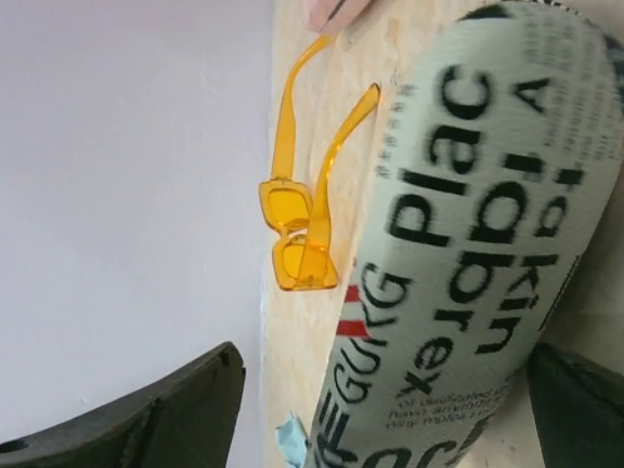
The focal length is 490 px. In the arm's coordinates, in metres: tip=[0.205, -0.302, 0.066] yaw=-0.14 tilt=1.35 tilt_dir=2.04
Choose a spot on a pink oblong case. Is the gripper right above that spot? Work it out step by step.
Pink oblong case: pixel (330, 11)
Where the gripper would land: (527, 352)
Offset right in the picture: about -0.133 m
Offset up in the picture: about 0.195 m
Picture right, in the arm's axes = (cos(yaw), sin(yaw)) = (cos(-0.14), sin(-0.14)) = (0.990, -0.140)
Picture up, in the arm's axes = (-sin(yaw), cos(yaw)) = (0.140, 0.990)
Move = offset right * picture right + offset up * picture up = -0.133 * (0.990, -0.140) + 0.195 * (0.140, 0.990) = (-0.104, 0.212) m
Goal = tip + move = (0.205, -0.302) + (-0.104, 0.212) = (0.101, -0.090) m
Distance to move = sqrt((-0.104)^2 + 0.212^2) = 0.236 m
Lined up (within 0.02 m)? 0.236 >= 0.02, so no
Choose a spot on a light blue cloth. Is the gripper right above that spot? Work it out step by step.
Light blue cloth: pixel (291, 436)
Where the gripper would land: (527, 352)
Offset right in the picture: about -0.400 m
Offset up in the picture: about -0.112 m
Picture right, in the arm's axes = (cos(yaw), sin(yaw)) = (cos(-0.14), sin(-0.14)) = (0.990, -0.140)
Picture up, in the arm's axes = (-sin(yaw), cos(yaw)) = (0.140, 0.990)
Move = offset right * picture right + offset up * picture up = -0.400 * (0.990, -0.140) + (-0.112) * (0.140, 0.990) = (-0.412, -0.055) m
Goal = tip + move = (0.205, -0.302) + (-0.412, -0.055) = (-0.207, -0.357) m
Distance to move = sqrt((-0.412)^2 + (-0.055)^2) = 0.416 m
Lined up (within 0.02 m)? 0.416 >= 0.02, so no
